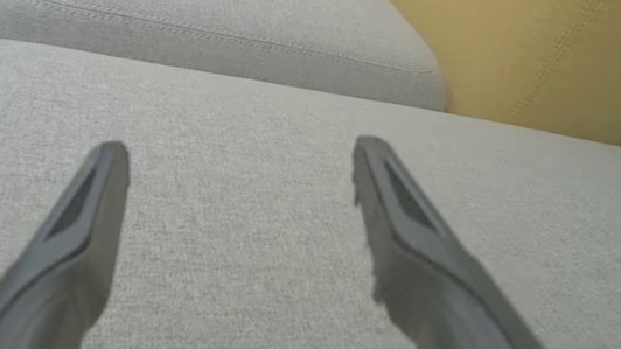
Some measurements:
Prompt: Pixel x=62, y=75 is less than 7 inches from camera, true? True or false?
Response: False

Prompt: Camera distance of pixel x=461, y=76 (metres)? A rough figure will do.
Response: 0.74 metres or so.

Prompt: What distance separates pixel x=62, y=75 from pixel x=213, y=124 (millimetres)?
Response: Approximately 94 millimetres.

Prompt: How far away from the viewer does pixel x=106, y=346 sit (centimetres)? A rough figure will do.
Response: Looks like 19 centimetres.

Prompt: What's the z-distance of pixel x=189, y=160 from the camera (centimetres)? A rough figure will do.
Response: Around 29 centimetres.

